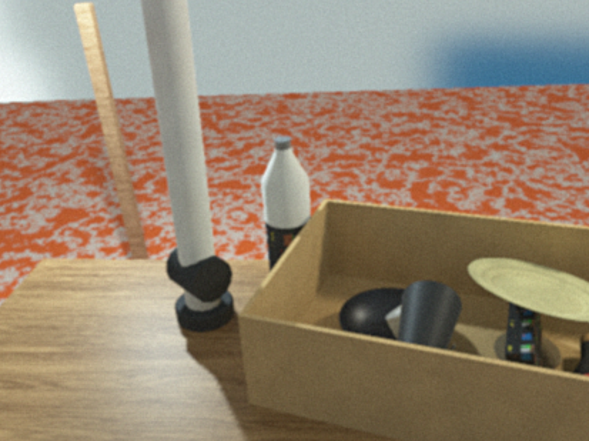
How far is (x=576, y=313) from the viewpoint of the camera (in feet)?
2.779

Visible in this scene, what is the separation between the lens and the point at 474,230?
1.041 m

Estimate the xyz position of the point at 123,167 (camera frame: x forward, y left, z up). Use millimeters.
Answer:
(2263, 673, 205)

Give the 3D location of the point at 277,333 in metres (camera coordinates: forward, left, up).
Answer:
(0.788, 0.024, -0.157)

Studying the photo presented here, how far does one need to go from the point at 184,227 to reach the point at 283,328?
29.1cm

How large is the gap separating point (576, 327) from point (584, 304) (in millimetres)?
133

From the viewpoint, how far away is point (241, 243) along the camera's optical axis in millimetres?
2933

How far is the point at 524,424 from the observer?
70.9cm

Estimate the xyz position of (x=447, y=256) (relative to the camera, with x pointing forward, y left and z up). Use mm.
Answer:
(1082, -289, -68)

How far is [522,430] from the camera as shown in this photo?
714 mm

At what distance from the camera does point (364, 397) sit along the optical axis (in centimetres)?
78.4

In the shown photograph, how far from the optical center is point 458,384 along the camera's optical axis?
0.717 metres

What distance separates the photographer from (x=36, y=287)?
1215 mm

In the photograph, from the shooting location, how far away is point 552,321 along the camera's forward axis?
1013 mm
